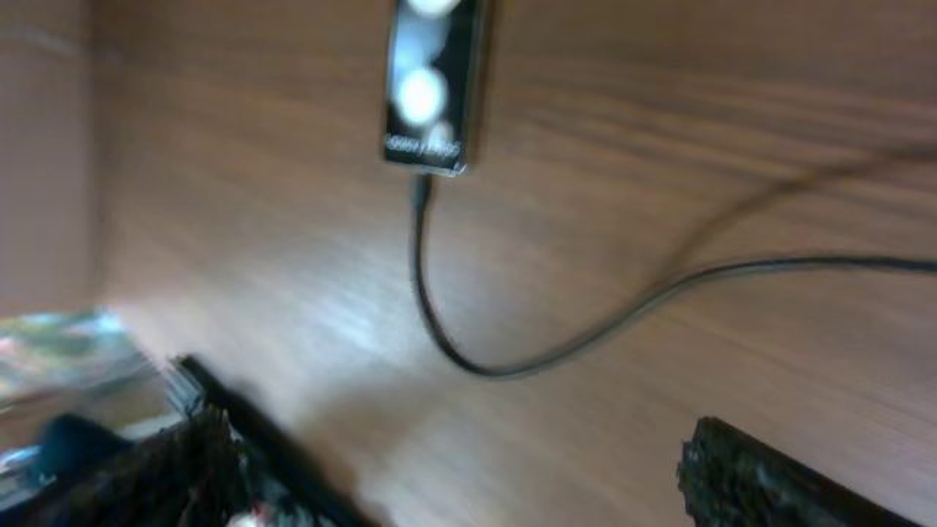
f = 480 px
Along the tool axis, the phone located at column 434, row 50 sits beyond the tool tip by 239 mm.
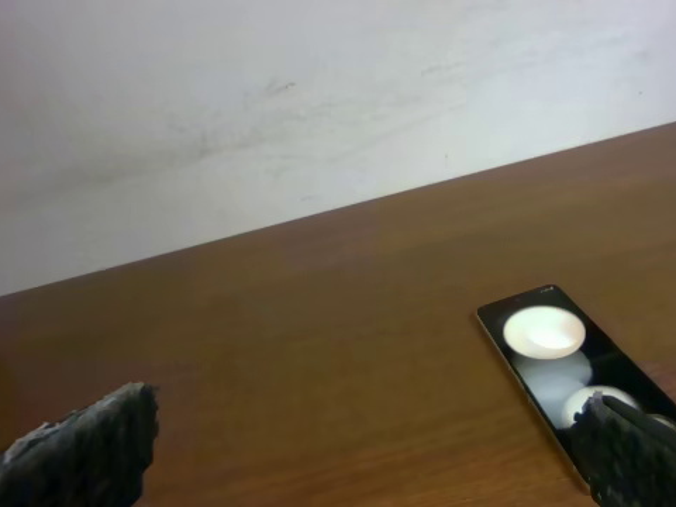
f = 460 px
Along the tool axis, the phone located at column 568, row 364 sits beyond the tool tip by 170 mm.
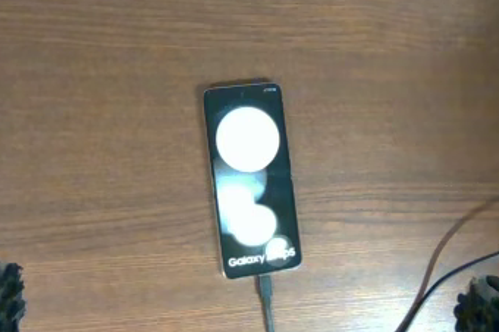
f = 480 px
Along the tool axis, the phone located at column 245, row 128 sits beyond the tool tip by 307 mm.
